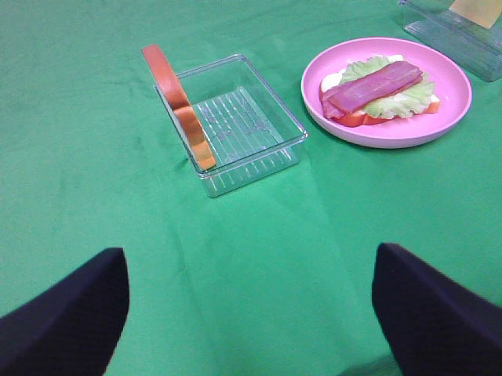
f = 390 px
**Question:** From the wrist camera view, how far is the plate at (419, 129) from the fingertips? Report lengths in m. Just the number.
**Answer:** 0.429

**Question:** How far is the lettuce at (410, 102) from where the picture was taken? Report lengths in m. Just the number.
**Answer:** 0.487

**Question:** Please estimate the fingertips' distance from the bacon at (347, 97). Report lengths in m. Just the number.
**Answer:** 0.408

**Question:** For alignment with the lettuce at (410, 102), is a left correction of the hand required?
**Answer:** no

